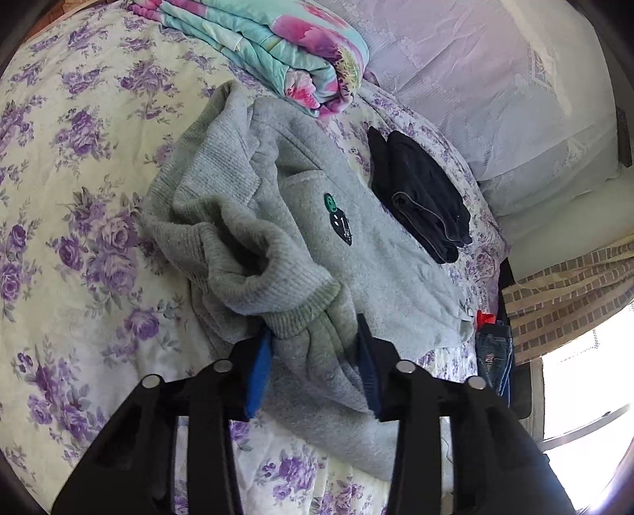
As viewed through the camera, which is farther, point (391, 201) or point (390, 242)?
point (391, 201)

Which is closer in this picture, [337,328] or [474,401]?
[474,401]

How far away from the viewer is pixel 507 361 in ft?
1.63

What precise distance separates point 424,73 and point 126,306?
81.5cm

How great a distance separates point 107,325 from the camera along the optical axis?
0.296 ft

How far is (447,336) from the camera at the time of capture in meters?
0.36

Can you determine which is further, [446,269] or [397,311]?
[446,269]

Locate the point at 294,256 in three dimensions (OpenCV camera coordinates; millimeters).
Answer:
(-7, -2, 92)

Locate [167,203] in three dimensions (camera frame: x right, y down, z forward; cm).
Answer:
(-8.0, -3.1, 11.4)

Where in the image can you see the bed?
(71,221)

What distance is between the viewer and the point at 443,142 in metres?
0.62

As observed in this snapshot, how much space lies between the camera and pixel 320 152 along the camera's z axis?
205 millimetres

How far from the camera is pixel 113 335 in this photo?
91 mm

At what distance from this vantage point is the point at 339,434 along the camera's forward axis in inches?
5.70

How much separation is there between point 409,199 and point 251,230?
342 millimetres

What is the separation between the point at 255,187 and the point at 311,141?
0.09 meters

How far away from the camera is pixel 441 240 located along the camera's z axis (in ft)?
1.45

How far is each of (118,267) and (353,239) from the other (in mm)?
189
